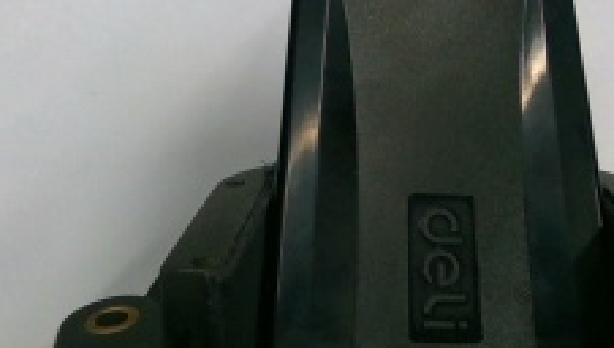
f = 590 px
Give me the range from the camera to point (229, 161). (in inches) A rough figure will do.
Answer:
Around 6 inches.
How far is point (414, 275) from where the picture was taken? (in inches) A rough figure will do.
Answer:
Around 3 inches.
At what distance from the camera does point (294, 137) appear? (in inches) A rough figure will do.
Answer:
Around 3 inches.
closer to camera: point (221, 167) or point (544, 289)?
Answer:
Point (544, 289).
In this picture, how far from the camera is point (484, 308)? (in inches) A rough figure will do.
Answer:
Around 3 inches.
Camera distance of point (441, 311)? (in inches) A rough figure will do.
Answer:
Around 3 inches.
